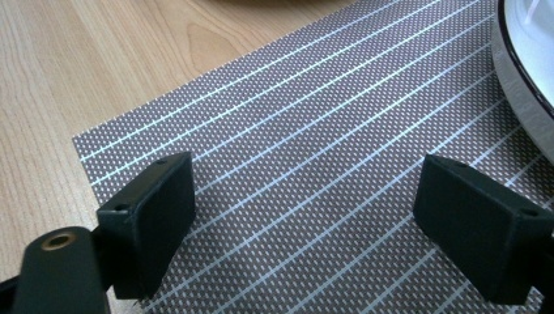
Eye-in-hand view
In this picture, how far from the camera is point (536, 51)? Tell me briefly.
Somewhere near 12.5 centimeters.
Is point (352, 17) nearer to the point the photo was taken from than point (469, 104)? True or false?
False
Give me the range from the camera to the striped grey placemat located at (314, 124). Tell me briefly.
Close to 11.9 centimeters.
